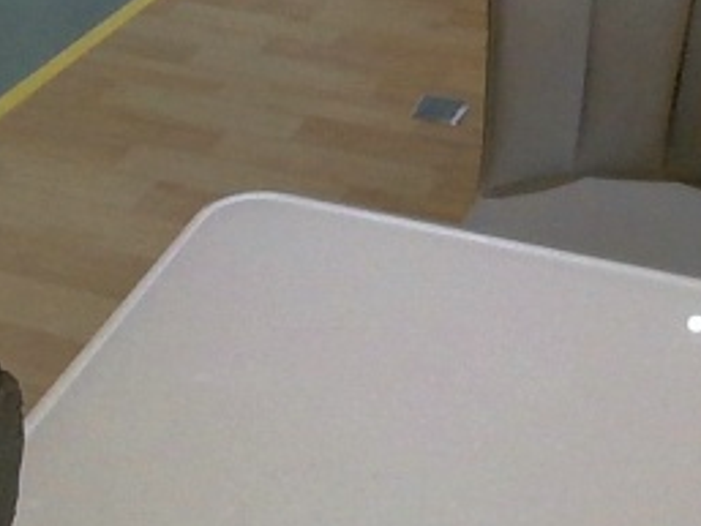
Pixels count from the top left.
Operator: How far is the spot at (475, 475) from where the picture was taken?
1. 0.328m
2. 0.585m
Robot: 2
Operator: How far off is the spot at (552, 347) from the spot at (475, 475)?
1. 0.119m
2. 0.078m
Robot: 1
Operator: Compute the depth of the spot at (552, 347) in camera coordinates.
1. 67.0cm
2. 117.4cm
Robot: 1
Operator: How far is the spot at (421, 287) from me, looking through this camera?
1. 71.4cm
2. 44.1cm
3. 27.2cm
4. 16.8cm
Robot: 1
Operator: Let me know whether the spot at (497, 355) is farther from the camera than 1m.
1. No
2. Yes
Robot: 1
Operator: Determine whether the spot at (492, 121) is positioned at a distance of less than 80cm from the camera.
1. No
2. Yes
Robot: 1
